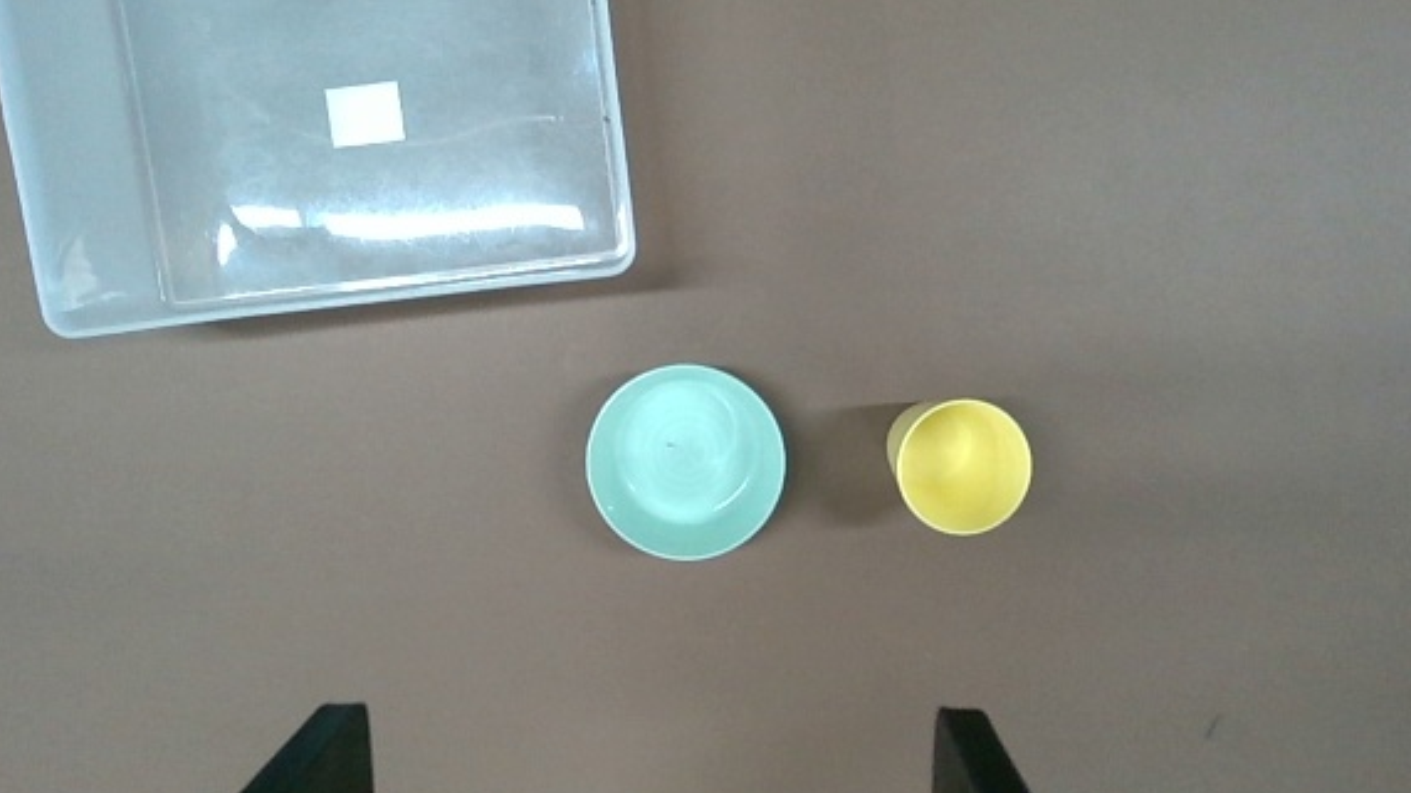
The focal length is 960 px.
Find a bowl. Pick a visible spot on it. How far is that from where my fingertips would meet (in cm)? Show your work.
Where the fingertips would meet: pixel (651, 765), depth: about 16.4 cm
Bowl: pixel (683, 463), depth: about 61.7 cm
Ahead = object depth - fingertip depth = 61.7 - 16.4 = 45.3 cm
Right of the fingertips: about -0.8 cm
Down from the fingertips: about -2.4 cm
Straight-line distance = sqrt(ahead^2 + right^2 + down^2) = sqrt(45.3^2 + (-0.8)^2 + (-2.4)^2) = 45.4 cm
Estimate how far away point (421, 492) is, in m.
0.62
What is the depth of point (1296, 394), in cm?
61.8
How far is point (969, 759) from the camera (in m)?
0.13
